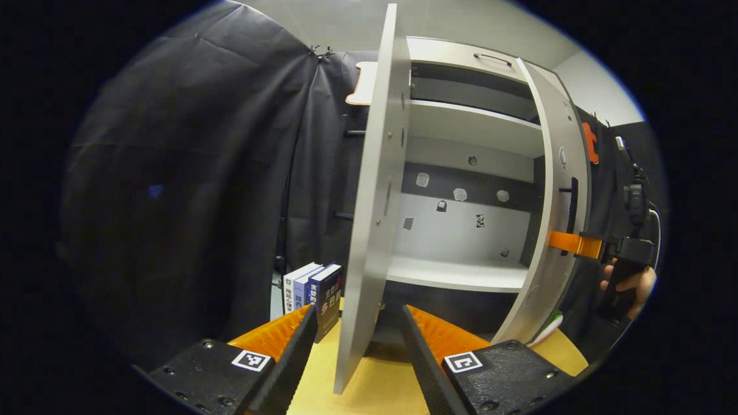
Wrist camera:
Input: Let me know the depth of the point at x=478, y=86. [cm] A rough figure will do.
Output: 46 cm.
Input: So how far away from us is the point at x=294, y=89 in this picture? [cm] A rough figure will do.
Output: 69 cm.
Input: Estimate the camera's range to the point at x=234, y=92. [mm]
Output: 445 mm.
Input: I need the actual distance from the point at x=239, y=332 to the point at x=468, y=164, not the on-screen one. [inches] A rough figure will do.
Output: 47 in.
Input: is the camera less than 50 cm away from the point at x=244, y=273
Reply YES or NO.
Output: NO.
